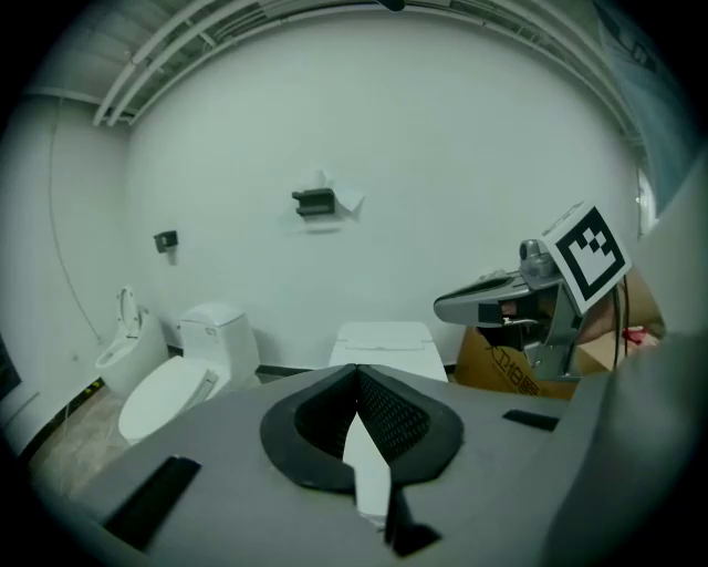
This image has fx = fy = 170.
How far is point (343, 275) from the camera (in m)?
0.803
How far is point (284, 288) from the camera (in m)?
0.840
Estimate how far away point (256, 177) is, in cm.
67.7
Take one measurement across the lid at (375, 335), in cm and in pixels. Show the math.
Actual size ≈ 38.7 cm
Edges: (337, 335), (429, 335)
Size in pixels = 429 − 337 = 92 px
